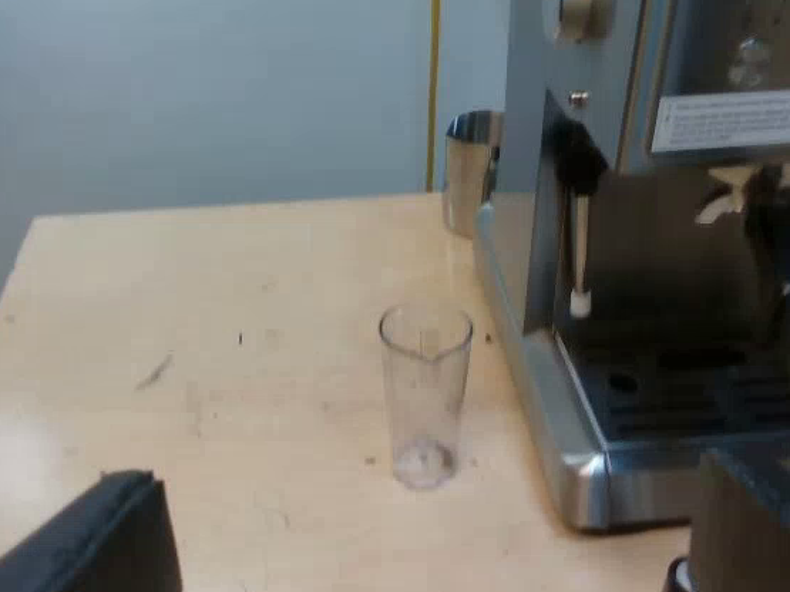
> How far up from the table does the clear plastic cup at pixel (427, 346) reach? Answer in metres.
0.110 m.
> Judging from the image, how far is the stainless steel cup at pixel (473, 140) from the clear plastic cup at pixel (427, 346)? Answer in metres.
0.305 m.
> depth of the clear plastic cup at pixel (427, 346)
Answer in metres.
0.498 m.
